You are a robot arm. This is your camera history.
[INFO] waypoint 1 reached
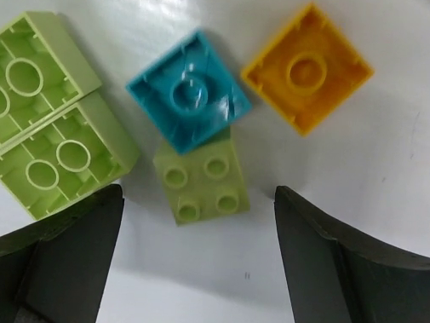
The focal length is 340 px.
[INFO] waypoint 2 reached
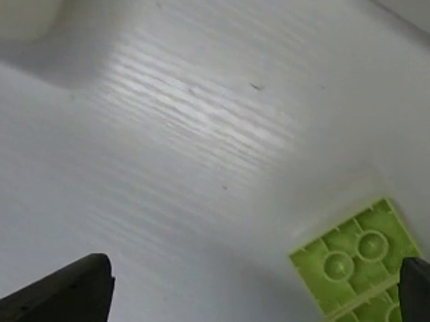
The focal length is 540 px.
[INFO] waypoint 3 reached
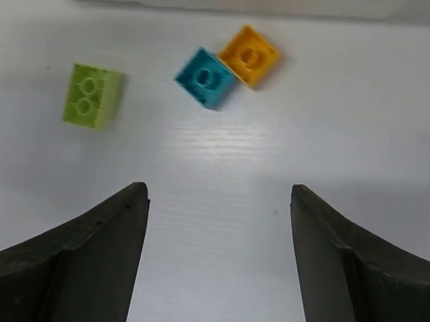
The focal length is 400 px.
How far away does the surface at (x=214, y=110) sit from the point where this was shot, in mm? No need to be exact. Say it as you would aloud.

three hundred millimetres

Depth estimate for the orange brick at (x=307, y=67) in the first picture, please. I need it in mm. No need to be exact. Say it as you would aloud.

one hundred twelve millimetres

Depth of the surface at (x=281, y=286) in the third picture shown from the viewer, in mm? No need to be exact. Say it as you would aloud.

two hundred ninety-two millimetres

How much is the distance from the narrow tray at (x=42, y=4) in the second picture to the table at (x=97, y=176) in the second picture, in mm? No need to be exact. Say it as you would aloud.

seventy-four millimetres

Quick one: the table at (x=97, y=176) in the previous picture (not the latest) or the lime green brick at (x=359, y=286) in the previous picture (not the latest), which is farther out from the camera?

the table

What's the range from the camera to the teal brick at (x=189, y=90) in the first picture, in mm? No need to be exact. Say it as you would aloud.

one hundred sixteen millimetres

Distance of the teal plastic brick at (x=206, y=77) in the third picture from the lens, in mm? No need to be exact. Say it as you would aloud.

two hundred eighty-seven millimetres

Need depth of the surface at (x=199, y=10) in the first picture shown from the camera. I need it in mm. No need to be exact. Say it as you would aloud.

one hundred twenty-two millimetres

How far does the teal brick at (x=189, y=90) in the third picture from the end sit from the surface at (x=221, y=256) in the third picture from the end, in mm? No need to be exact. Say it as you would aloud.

eighty-nine millimetres

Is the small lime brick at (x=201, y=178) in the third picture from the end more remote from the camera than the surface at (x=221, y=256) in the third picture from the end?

nope

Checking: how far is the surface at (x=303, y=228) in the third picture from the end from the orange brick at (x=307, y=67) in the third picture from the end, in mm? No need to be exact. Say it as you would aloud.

fifty-three millimetres

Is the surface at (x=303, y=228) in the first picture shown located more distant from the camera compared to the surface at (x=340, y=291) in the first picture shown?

yep

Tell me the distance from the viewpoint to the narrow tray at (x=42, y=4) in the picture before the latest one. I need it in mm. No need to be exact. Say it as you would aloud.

two hundred twenty-nine millimetres

